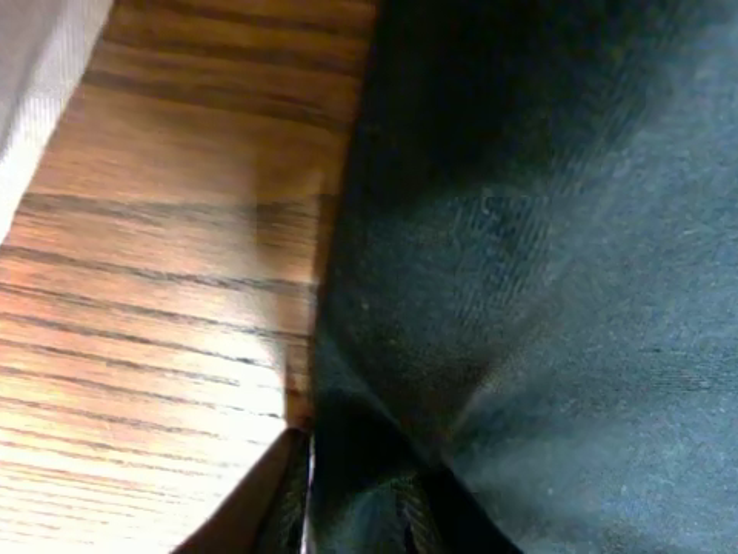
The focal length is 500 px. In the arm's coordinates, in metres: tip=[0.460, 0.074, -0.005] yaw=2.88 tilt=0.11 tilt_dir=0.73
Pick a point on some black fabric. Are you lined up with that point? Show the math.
Black fabric: at (581, 330)
Going straight down, the gripper lands at: (351, 455)
Gap right in the picture ≈ 0.036 m
Gap up in the picture ≈ 0.030 m
Picture right, in the arm's axes = (cos(yaw), sin(yaw)) = (cos(2.88), sin(2.88)) = (-0.966, 0.259)
Picture up, in the arm's axes = (-sin(yaw), cos(yaw)) = (-0.259, -0.966)
Move = gap right × picture right + gap up × picture up = 0.036 × (-0.966, 0.259) + 0.030 × (-0.259, -0.966) = (-0.043, -0.020) m
New position = tip + move = (0.460, 0.074) + (-0.043, -0.020) = (0.417, 0.054) m
Length of the move = √((-0.043)² + (-0.020)²) = 0.047 m
Lined up (within 0.02 m)? 0.047 ≥ 0.02, so no
